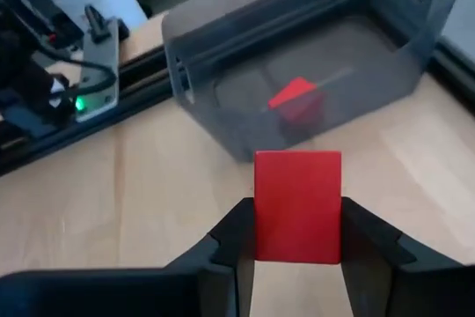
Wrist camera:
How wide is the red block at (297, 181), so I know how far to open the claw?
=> 0.028 m.
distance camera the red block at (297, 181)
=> 0.095 m.
